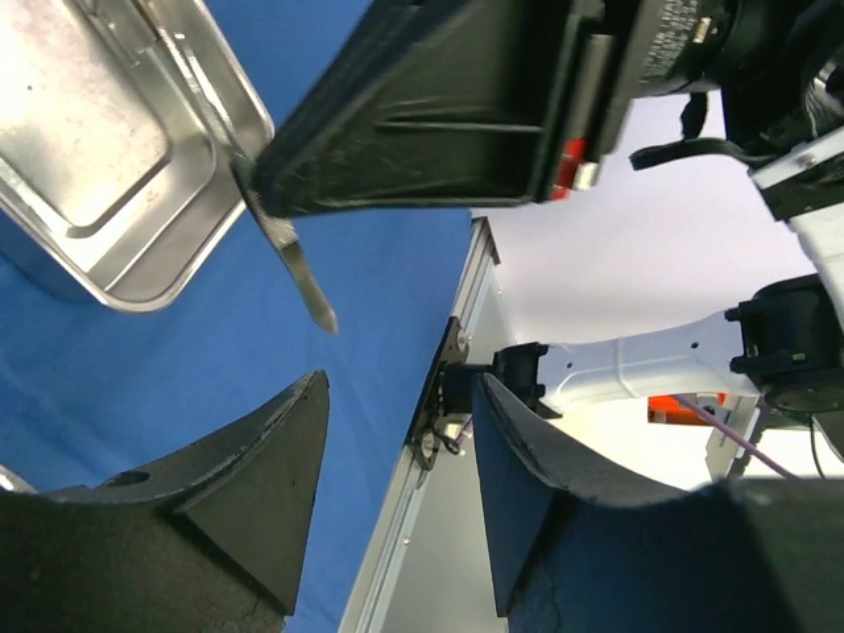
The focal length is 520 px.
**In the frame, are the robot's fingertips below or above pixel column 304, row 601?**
Above

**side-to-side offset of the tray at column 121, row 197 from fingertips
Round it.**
Left 16 centimetres

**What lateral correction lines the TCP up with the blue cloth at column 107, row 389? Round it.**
Left 15 centimetres

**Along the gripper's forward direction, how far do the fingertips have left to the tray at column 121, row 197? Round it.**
14 centimetres

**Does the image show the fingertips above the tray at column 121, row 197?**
No

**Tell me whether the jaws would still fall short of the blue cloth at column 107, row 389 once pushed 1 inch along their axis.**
Yes

